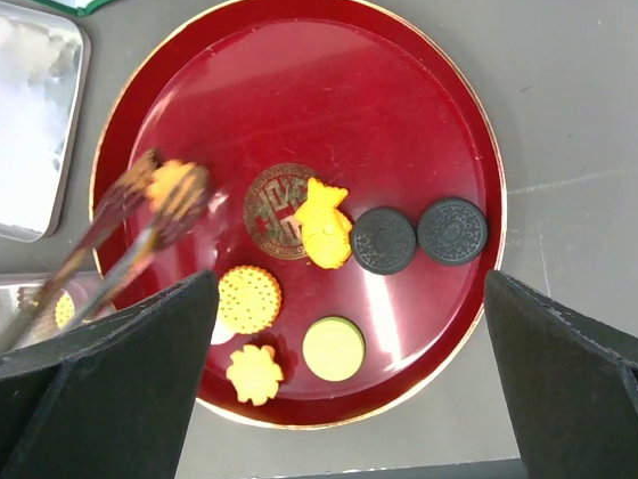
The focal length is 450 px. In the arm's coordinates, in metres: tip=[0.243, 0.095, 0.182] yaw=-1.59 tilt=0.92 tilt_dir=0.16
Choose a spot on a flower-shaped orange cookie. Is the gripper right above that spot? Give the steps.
Flower-shaped orange cookie: pixel (177, 184)
Spot straight below the gripper: (403, 255)
Offset right in the picture ≈ -0.161 m
Offset up in the picture ≈ 0.048 m
Picture right, in the arm's axes = (cos(yaw), sin(yaw)) = (cos(-1.59), sin(-1.59)) = (-0.019, -1.000)
Picture up, in the arm's axes = (-sin(yaw), cos(yaw)) = (1.000, -0.019)
Move = offset right · picture right + offset up · picture up = -0.161 · (-0.019, -1.000) + 0.048 · (1.000, -0.019) = (0.051, 0.160) m
New position = tip + move = (0.243, 0.095) + (0.051, 0.160) = (0.294, 0.255) m
Length of the move = √(0.051² + 0.160²) = 0.168 m
Lined up (within 0.02 m)? 0.168 ≥ 0.02, so no
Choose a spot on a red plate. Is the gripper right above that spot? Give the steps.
Red plate: pixel (338, 56)
Spot straight below the gripper: (403, 255)
Offset right in the picture ≈ -0.048 m
Offset up in the picture ≈ 0.139 m
Picture right, in the arm's axes = (cos(yaw), sin(yaw)) = (cos(-1.59), sin(-1.59)) = (-0.019, -1.000)
Picture up, in the arm's axes = (-sin(yaw), cos(yaw)) = (1.000, -0.019)
Move = offset right · picture right + offset up · picture up = -0.048 · (-0.019, -1.000) + 0.139 · (1.000, -0.019) = (0.140, 0.045) m
New position = tip + move = (0.243, 0.095) + (0.140, 0.045) = (0.383, 0.140) m
Length of the move = √(0.140² + 0.045²) = 0.147 m
Lined up (within 0.02 m)? 0.147 ≥ 0.02, so no
